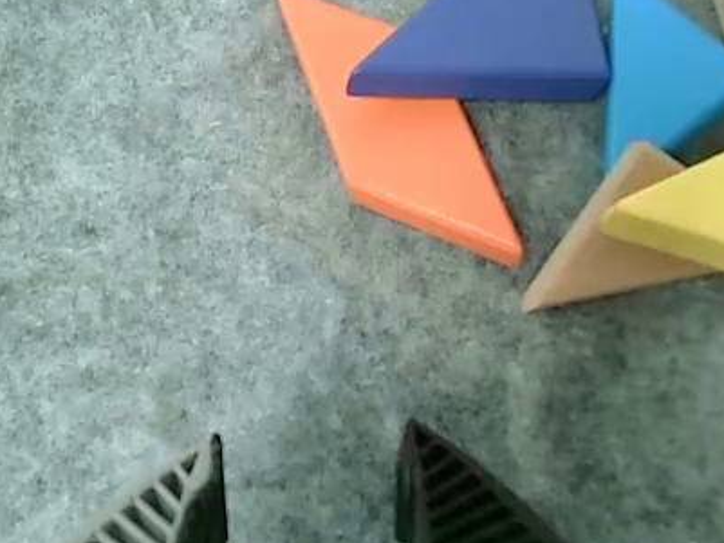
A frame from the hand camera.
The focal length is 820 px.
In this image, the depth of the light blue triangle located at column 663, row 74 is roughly 15 cm.
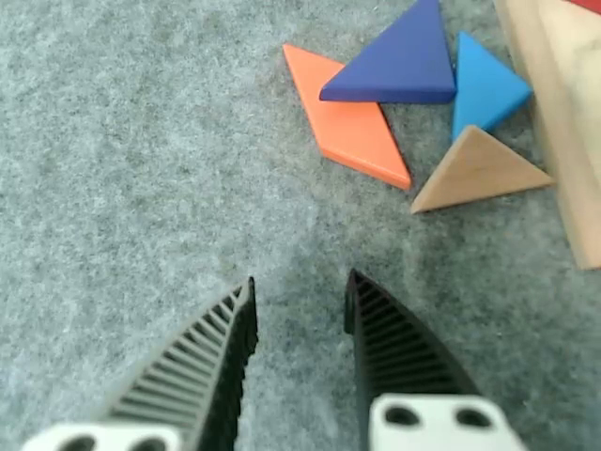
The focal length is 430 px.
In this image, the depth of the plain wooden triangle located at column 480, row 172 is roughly 13 cm.
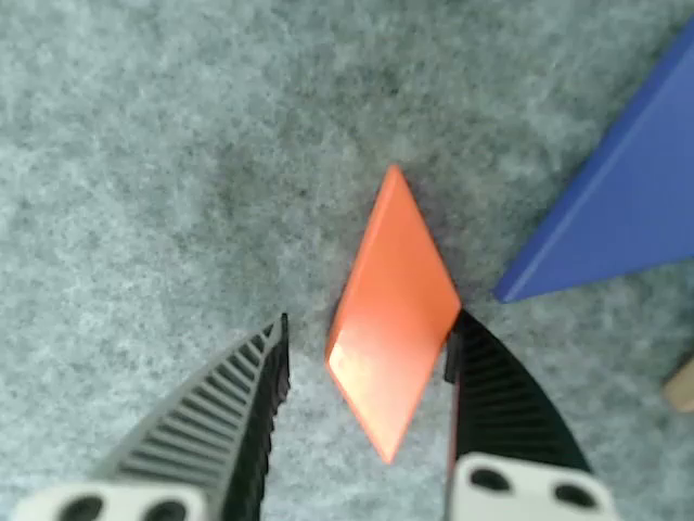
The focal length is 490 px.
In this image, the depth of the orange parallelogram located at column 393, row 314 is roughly 10 cm.
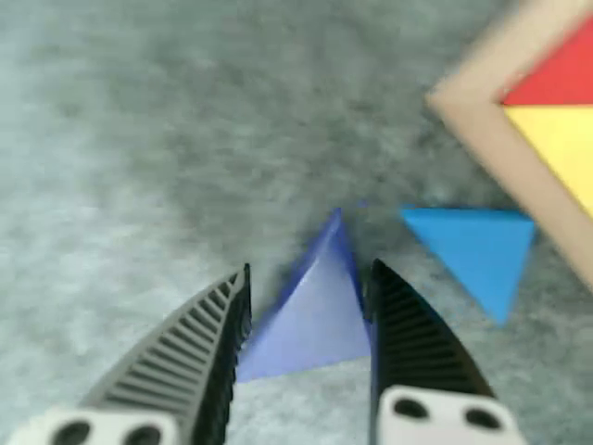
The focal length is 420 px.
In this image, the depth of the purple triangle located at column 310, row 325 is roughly 12 cm.
